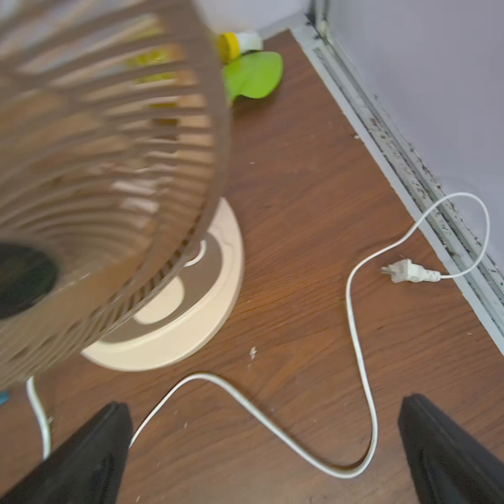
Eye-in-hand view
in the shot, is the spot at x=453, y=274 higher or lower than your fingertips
Higher.
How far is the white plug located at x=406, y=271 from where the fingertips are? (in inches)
9.9 inches.
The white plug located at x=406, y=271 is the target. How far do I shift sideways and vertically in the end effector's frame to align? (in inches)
6.2 inches to the right, 2.2 inches down.
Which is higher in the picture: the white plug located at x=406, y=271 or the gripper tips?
The white plug located at x=406, y=271.
